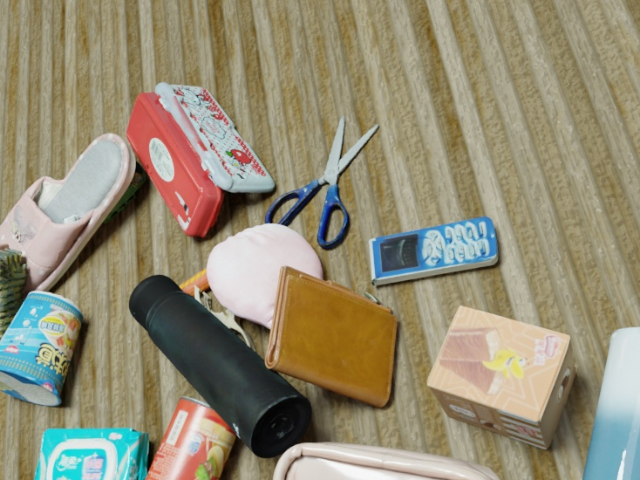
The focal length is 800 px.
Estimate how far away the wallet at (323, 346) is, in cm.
75.7
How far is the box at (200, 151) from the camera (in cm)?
96.2
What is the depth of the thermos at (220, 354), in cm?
79.5
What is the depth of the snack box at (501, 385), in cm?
68.6
